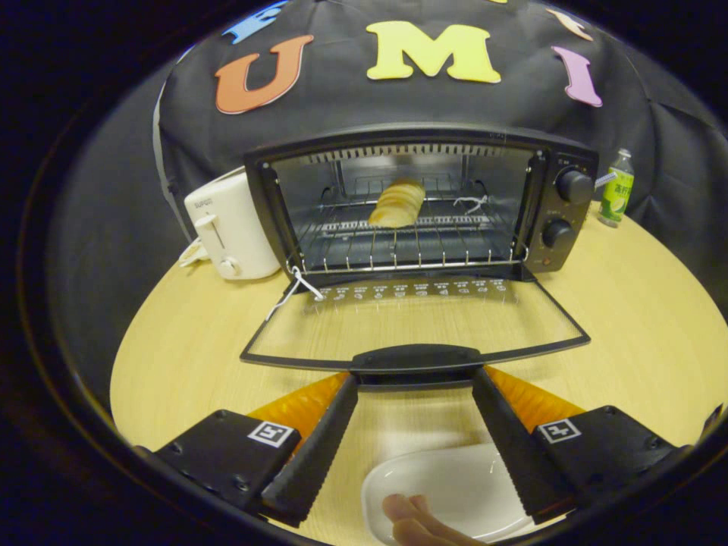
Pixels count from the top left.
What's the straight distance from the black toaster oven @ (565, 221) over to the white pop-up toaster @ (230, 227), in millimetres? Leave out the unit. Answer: 372
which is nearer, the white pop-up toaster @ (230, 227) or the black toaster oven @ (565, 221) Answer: black toaster oven
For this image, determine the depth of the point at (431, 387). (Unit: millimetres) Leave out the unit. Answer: 145
